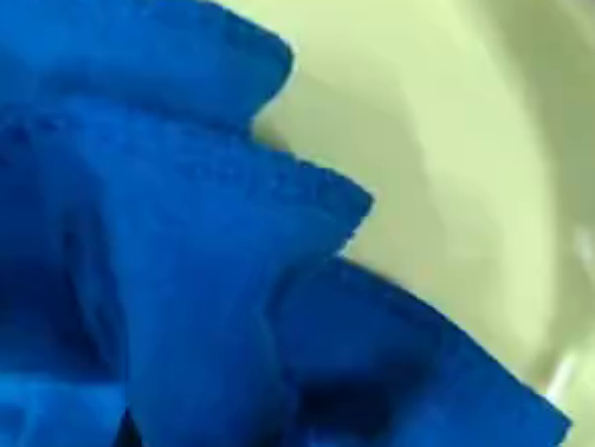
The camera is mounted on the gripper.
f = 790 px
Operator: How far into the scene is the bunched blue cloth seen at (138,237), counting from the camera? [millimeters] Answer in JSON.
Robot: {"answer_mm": 107}
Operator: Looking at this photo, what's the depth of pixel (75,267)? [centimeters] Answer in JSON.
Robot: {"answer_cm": 11.2}
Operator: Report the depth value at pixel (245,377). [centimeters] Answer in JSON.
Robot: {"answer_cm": 11.6}
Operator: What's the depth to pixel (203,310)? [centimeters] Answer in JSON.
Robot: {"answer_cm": 11.2}
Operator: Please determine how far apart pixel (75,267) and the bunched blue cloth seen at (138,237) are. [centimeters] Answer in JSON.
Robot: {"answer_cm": 1.2}
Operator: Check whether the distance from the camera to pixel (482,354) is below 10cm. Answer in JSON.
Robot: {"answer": false}
